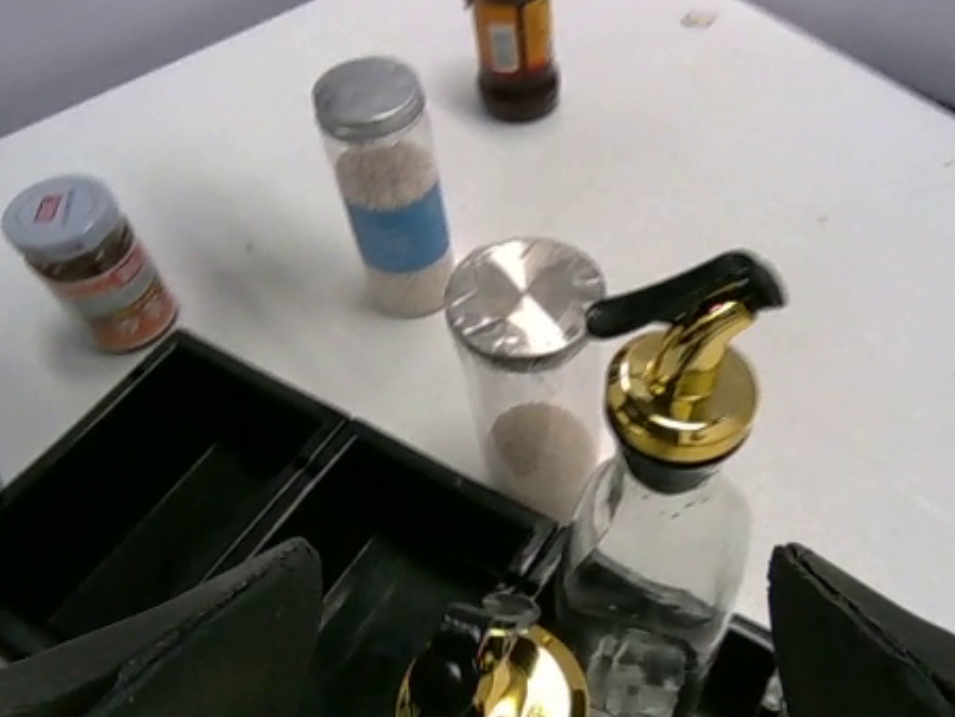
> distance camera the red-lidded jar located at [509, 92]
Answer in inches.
~24.9 inches
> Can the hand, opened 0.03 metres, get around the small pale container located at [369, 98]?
no
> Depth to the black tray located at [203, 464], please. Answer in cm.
~48.6 centimetres
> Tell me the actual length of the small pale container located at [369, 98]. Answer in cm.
~15.5 centimetres
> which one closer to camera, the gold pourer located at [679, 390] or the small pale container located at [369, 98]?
the gold pourer
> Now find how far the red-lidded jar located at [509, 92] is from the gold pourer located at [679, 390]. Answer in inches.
~20.8 inches
